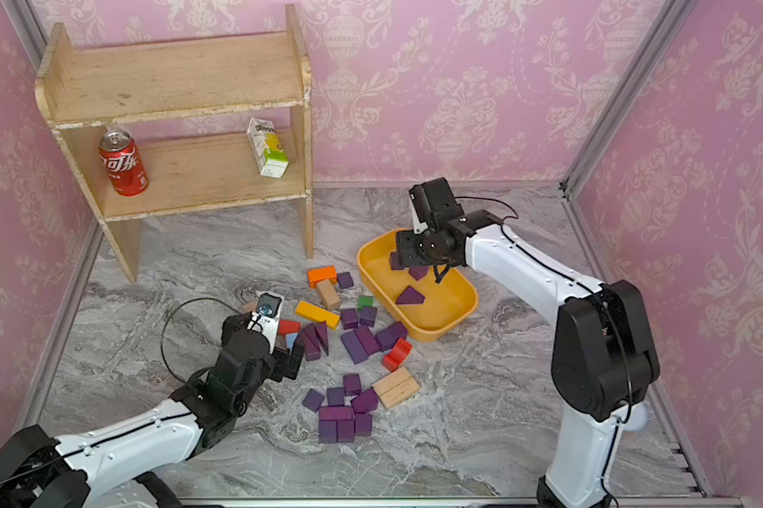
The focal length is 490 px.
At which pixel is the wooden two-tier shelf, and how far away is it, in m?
(187, 174), 0.959 m
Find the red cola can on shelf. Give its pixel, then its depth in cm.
(119, 156), 83.9 cm
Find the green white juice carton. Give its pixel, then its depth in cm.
(267, 146), 92.4 cm
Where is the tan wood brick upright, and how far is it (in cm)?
(331, 299), 99.3 cm
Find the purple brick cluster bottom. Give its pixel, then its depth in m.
(345, 417), 0.856 m
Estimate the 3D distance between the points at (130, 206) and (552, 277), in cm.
71.3
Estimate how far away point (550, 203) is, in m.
1.197
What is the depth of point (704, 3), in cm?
86.1
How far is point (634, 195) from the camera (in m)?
1.039
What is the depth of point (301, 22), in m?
0.932
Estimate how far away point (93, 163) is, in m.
0.849
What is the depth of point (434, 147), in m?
1.170
